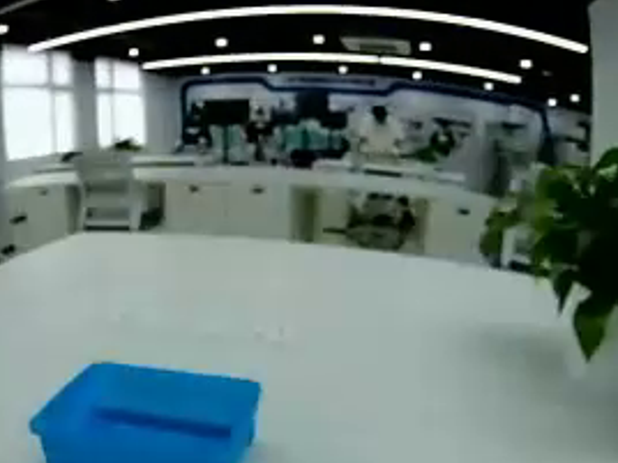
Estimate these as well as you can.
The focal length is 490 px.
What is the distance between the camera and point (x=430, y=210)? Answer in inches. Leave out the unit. 106
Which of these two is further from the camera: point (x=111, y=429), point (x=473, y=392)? point (x=473, y=392)
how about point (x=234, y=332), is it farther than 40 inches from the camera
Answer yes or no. no
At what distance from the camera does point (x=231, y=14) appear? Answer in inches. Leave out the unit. 187
